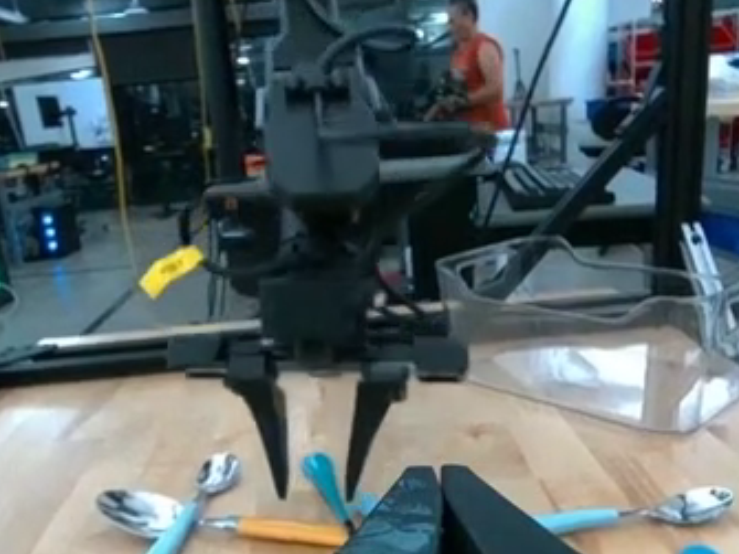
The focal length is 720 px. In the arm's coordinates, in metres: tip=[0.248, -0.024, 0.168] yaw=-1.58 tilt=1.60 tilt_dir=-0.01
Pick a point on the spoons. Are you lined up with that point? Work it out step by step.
Spoons: pixel (234, 524)
Spot straight below the gripper: below the image
Gap right in the image ≈ -0.110 m
Gap up in the image ≈ 0.301 m
Image right, in the arm's axes = (cos(yaw), sin(yaw)) = (cos(-1.58), sin(-1.58)) = (-0.009, -1.000)
Image up, in the arm's axes = (-sin(yaw), cos(yaw)) = (1.000, -0.009)
Move = gap right × image right + gap up × image up = -0.110 × (-0.009, -1.000) + 0.301 × (1.000, -0.009) = (0.302, 0.107) m
Goal = tip + move = (0.248, -0.024) + (0.302, 0.107) = (0.550, 0.083) m
Distance to move = √(0.302² + 0.107²) = 0.320 m
Lined up (within 0.02 m)? 0.320 ≥ 0.02, so no
